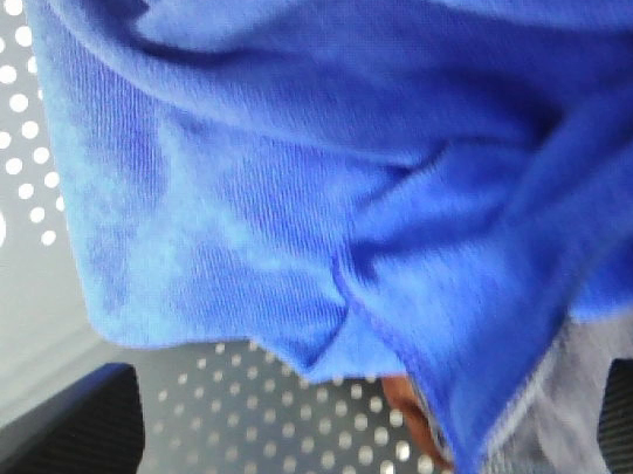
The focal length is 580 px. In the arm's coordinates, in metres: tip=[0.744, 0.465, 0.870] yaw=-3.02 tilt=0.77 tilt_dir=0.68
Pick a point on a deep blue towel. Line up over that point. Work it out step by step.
Deep blue towel: at (363, 184)
Going straight down, the gripper lands at: (475, 295)
Error right in the picture ≈ -0.049 m
Error up in the picture ≈ 0.003 m
Picture right, in the arm's axes = (cos(yaw), sin(yaw)) = (cos(-3.02), sin(-3.02)) = (-0.993, -0.121)
Picture up, in the arm's axes = (-sin(yaw), cos(yaw)) = (0.121, -0.993)
Move = error right × picture right + error up × picture up = -0.049 × (-0.993, -0.121) + 0.003 × (0.121, -0.993) = (0.049, 0.003) m
Goal = tip + move = (0.744, 0.465) + (0.049, 0.003) = (0.793, 0.468) m
Distance to move = √(0.049² + 0.003²) = 0.049 m
Already lined up (within 0.02 m)? 0.049 ≥ 0.02, so no
